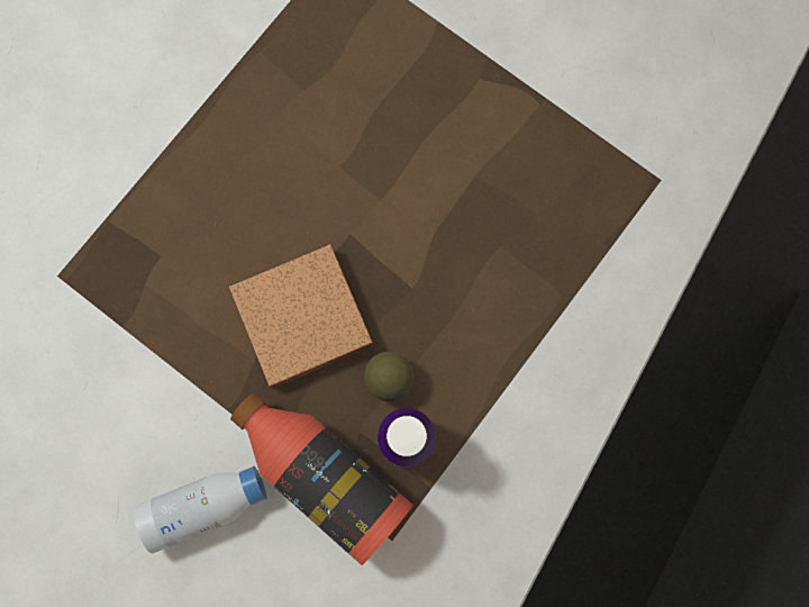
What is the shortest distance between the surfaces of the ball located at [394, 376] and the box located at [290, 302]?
1.1 cm
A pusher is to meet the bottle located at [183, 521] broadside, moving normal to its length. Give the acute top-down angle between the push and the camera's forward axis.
22°
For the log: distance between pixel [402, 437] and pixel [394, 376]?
8.2 cm
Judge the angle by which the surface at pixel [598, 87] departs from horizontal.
0°
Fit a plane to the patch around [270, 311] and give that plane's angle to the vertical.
90°
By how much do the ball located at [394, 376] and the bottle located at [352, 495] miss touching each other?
4.7 cm
